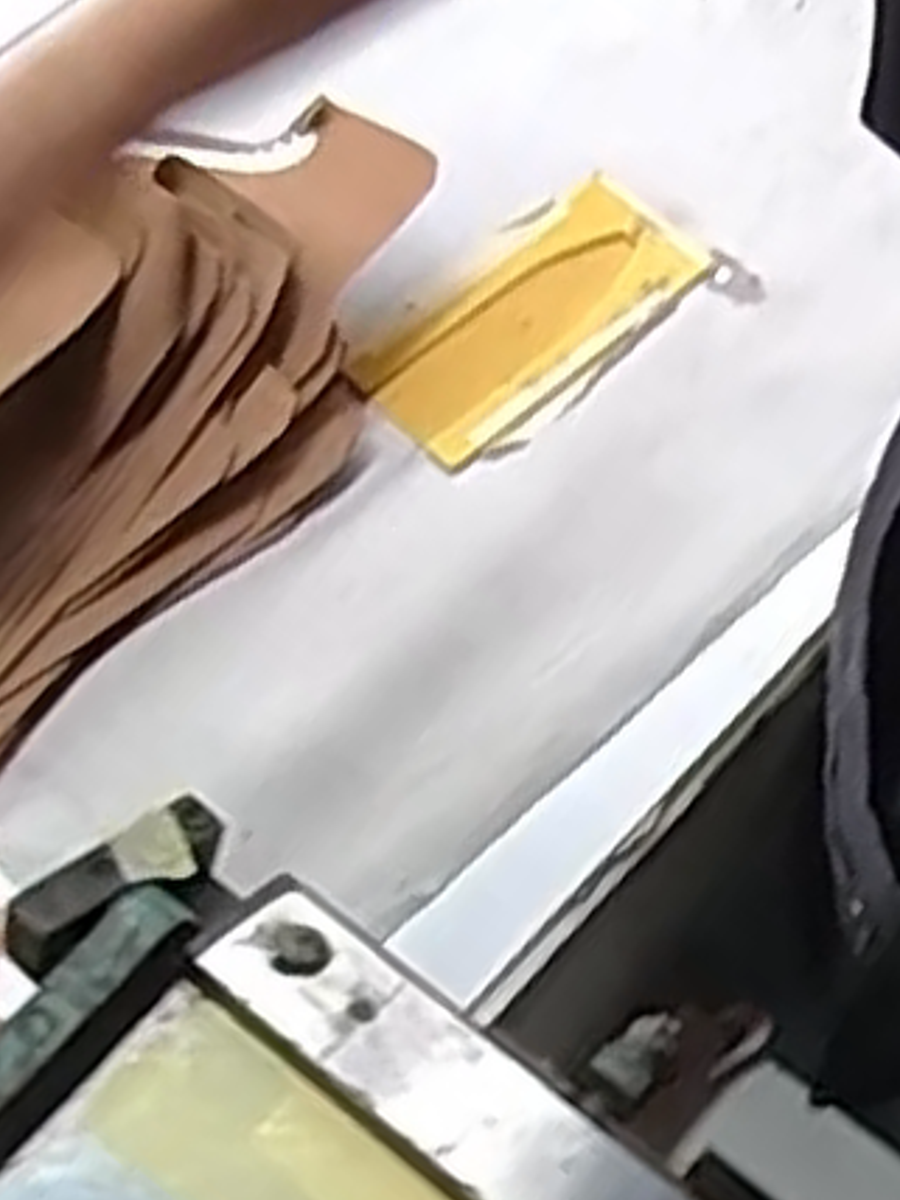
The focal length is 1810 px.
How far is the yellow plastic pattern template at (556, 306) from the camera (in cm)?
70.2
